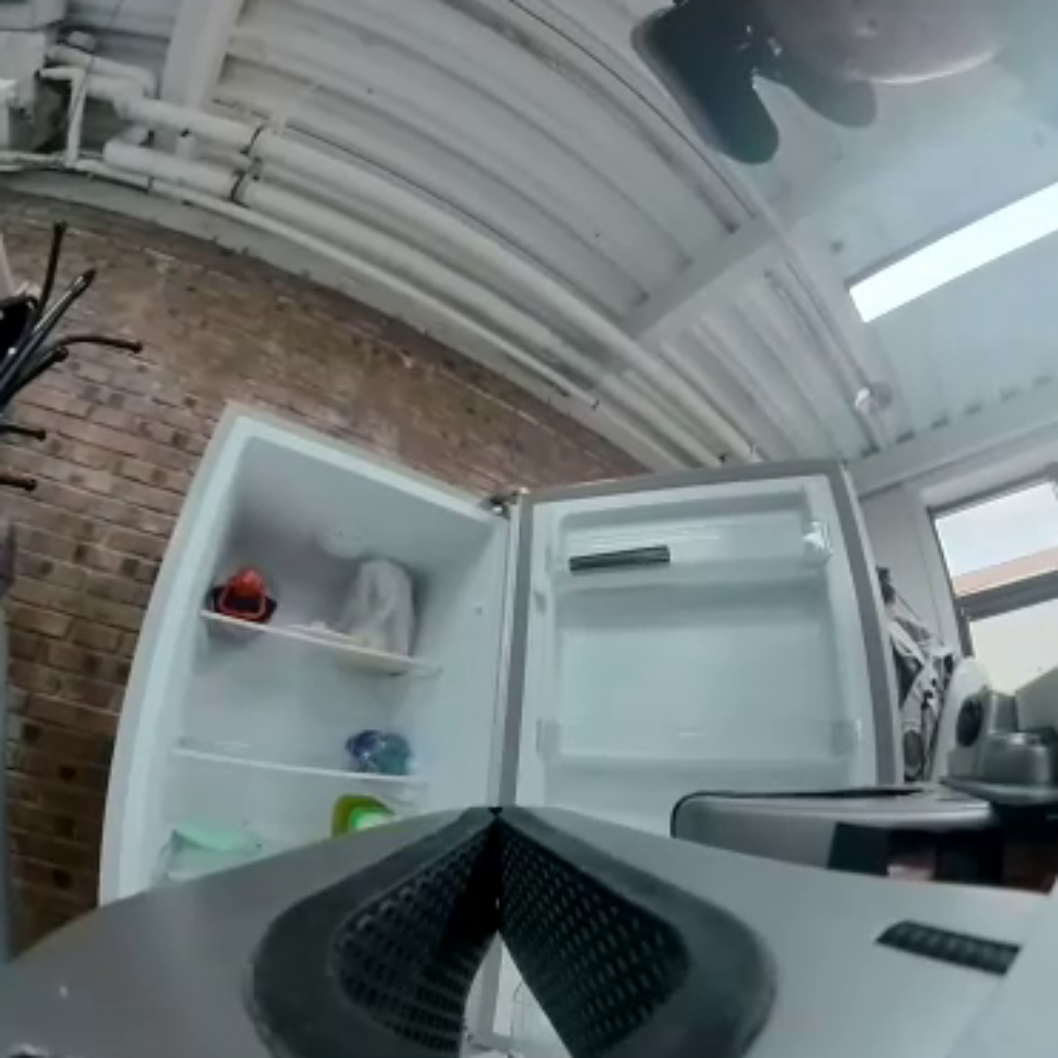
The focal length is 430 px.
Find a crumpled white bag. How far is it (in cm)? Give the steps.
Pixel: (377, 603)
Edges: (371, 645), (396, 563)
Span in the image = √((396 − 371)² + (645 − 563)²) = 86 px
Physical span ≈ 16.9 cm
Distance from the camera = focal length × physical span ÷ span in the image = 430 × 16.9 ÷ 86 = 84.5 cm
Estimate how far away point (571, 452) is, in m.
1.876
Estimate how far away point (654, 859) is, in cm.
7.5
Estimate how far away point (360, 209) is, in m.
1.104
